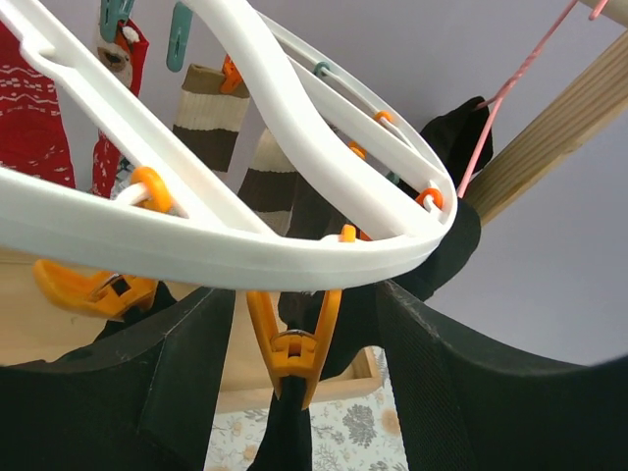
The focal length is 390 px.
Please report the distance between the lens and the red patterned sock at pixel (33, 142).
[A] 0.510 m
[B] 0.242 m
[C] 0.351 m
[D] 0.742 m
C
Teleop check — nudging the hand 0.2 m forward, would it still be short of the brown-and-beige striped sock at pixel (210, 115)?
[A] No
[B] Yes
B
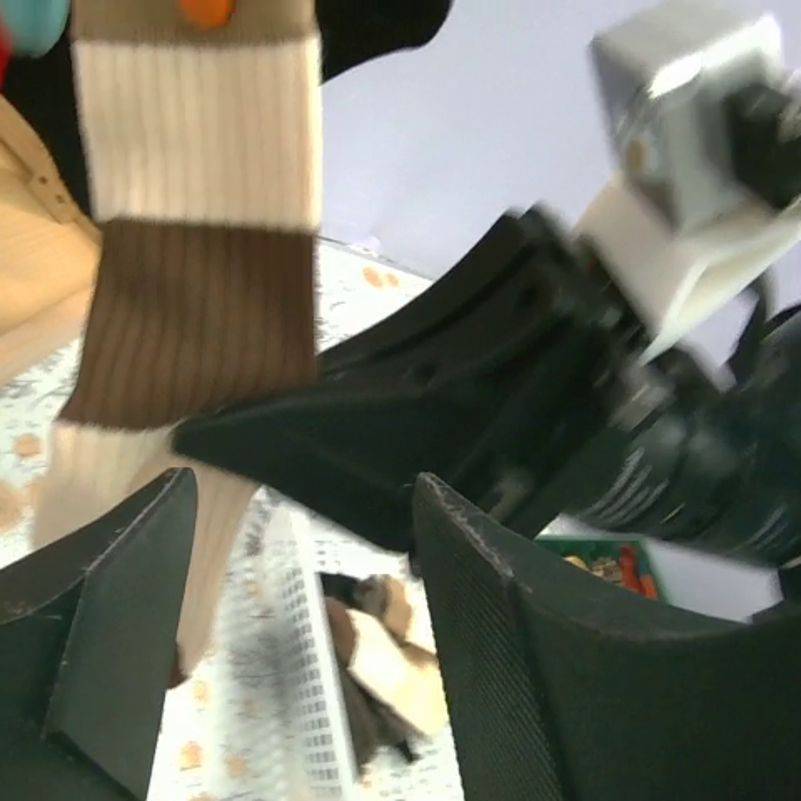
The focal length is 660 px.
Please report the distance between the lens and the brown-and-tan sock at pixel (202, 124).
[A] 0.322 m
[B] 1.182 m
[C] 0.168 m
[D] 0.617 m
C
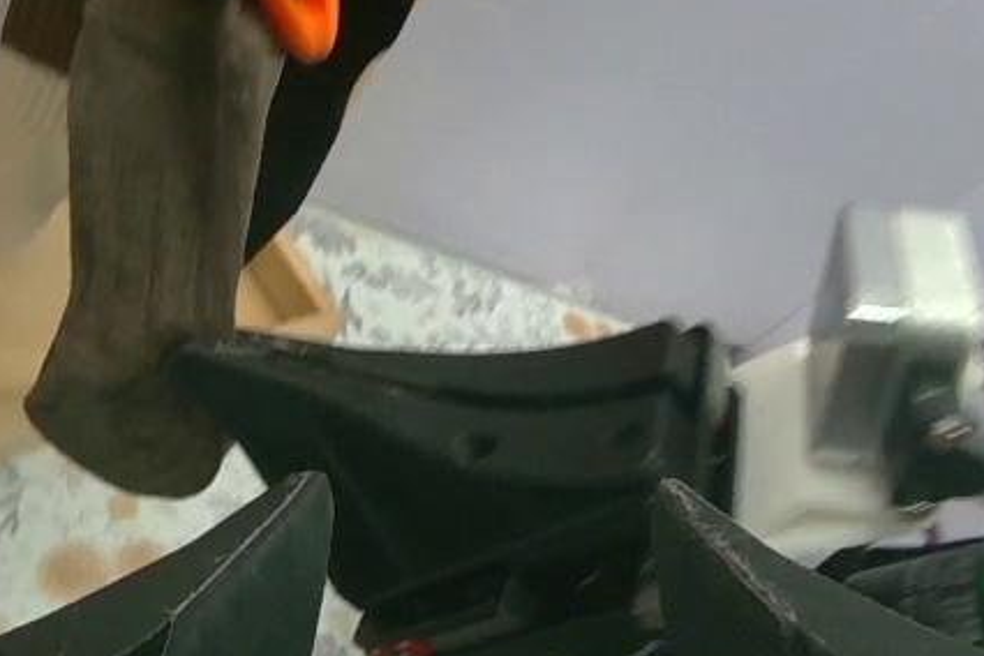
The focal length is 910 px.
Please report the distance between the lens and the dark sock at pixel (174, 70).
[A] 0.095 m
[B] 0.207 m
[C] 0.448 m
B
